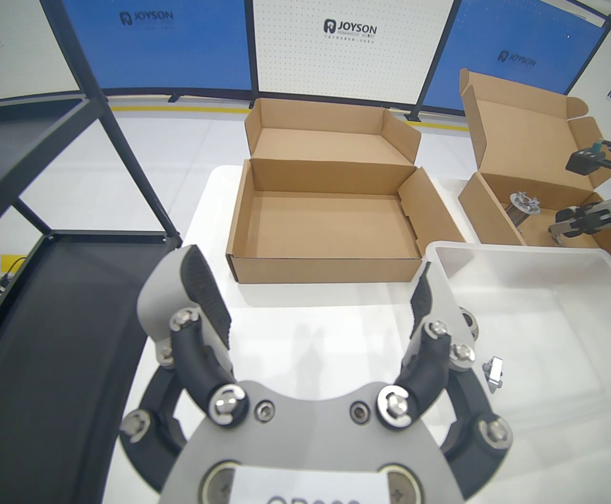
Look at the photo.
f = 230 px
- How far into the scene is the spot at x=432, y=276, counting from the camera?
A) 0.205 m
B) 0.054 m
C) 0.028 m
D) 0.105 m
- D
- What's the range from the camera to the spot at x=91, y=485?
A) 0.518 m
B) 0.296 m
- B
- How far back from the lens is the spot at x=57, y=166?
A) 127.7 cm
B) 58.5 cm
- A
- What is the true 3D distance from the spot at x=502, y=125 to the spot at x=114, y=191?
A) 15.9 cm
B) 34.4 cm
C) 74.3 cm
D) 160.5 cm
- D
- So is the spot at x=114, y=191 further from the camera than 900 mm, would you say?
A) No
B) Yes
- B
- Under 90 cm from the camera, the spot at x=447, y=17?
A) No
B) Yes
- A
